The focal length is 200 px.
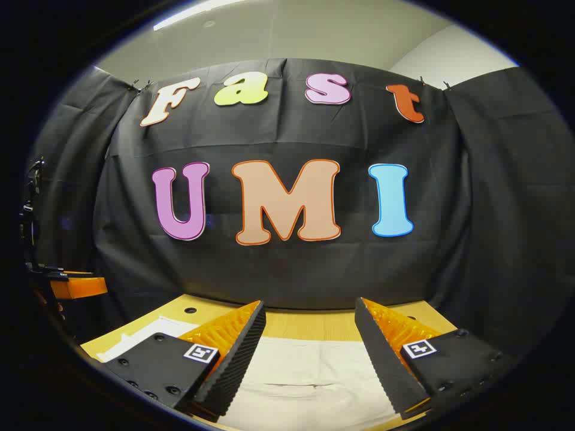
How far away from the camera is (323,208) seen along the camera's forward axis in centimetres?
61.9

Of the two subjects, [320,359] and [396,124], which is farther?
[396,124]

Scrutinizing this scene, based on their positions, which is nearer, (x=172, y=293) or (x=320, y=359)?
(x=320, y=359)

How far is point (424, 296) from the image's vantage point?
605mm

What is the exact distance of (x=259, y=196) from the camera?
0.61m

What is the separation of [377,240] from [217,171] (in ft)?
2.01

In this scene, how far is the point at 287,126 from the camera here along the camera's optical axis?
2.023ft

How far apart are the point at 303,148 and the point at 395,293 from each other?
0.71 m

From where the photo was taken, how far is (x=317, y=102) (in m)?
0.62

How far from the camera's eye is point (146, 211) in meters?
0.60

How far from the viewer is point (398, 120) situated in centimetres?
61.7

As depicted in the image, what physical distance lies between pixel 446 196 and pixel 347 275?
1.812 ft

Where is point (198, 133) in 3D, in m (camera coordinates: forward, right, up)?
(0.602, -0.338, 0.346)

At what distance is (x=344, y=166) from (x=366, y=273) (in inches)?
17.19

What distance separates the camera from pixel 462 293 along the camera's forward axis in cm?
55.3

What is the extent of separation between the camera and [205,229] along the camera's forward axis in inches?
24.63

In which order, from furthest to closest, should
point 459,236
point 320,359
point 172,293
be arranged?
point 172,293 → point 459,236 → point 320,359

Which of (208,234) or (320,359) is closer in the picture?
(320,359)

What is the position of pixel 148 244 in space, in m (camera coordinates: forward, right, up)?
(0.619, -0.568, -0.125)

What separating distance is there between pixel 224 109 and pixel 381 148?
629 mm

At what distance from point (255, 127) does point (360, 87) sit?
514 millimetres

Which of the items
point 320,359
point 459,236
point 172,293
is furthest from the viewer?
point 172,293

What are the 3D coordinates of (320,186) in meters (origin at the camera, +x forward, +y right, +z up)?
(0.615, 0.107, 0.108)
